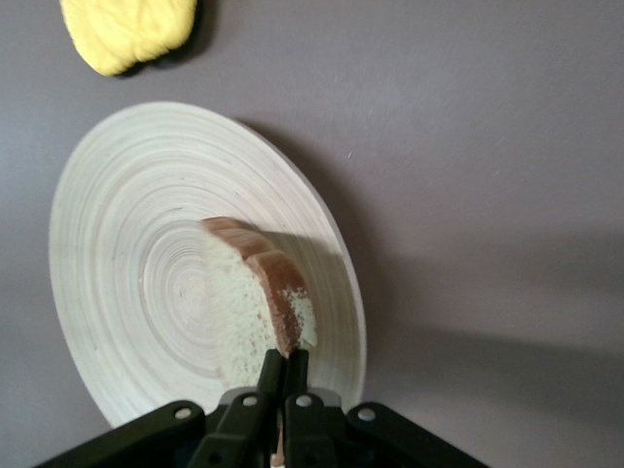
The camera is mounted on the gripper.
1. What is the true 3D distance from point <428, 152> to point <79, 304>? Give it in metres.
Around 0.328m.
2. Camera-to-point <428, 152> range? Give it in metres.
Around 0.222m.
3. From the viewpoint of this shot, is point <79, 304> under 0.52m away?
Yes.
